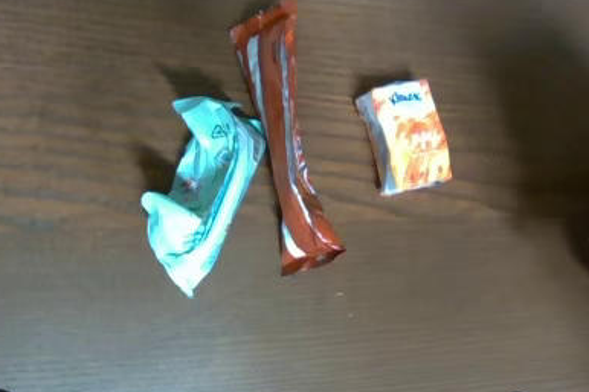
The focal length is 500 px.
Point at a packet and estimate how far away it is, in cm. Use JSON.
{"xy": [264, 37], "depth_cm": 31.5}
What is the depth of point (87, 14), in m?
0.315
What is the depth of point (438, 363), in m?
0.379
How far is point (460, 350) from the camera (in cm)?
38.5
